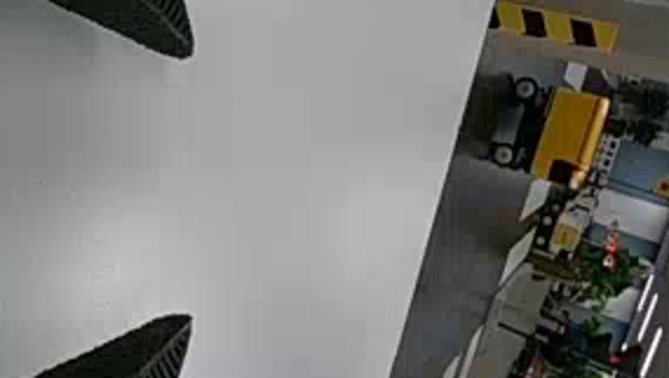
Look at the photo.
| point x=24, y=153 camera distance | 6.8 in |
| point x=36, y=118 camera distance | 6.8 in |
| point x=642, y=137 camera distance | 389.2 in |
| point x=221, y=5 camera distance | 8.6 in |
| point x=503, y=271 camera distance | 246.5 in |
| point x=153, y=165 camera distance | 8.5 in |
